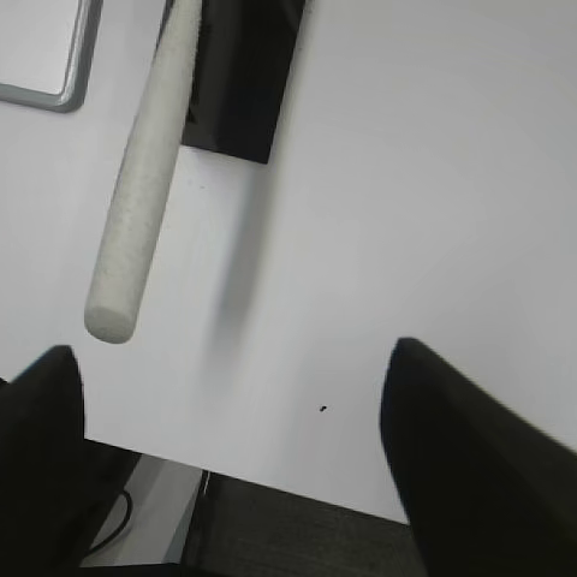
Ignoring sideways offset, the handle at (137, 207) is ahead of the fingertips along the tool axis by 0.09 m.
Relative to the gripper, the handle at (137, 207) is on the left.
